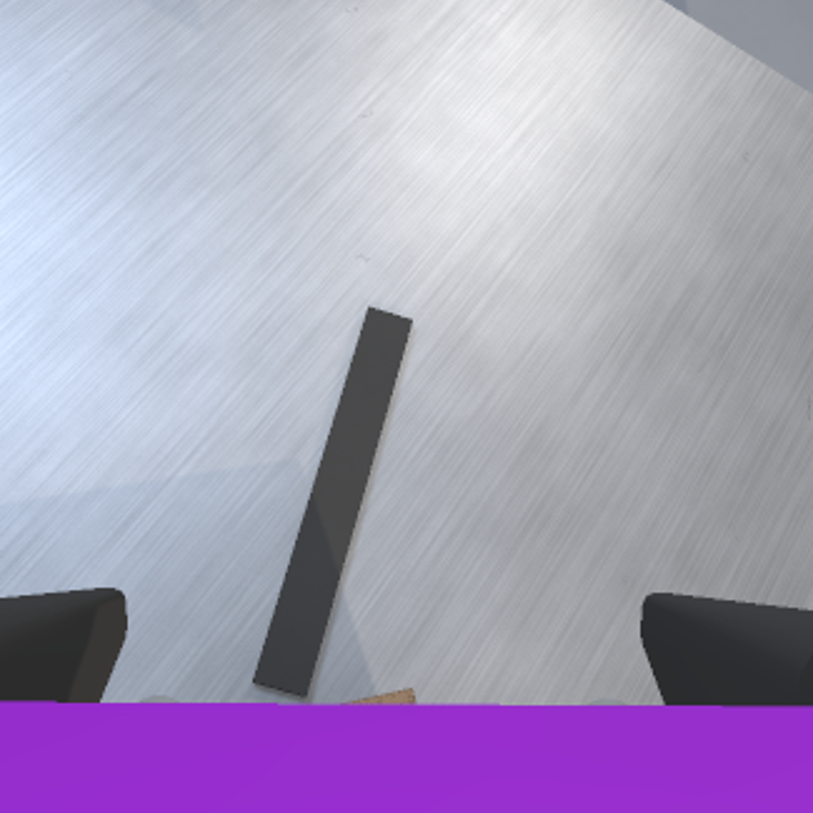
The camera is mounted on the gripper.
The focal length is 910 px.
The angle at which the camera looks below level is 66 degrees.
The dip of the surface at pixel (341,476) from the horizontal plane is 0 degrees.
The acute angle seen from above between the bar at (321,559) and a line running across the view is 76 degrees.
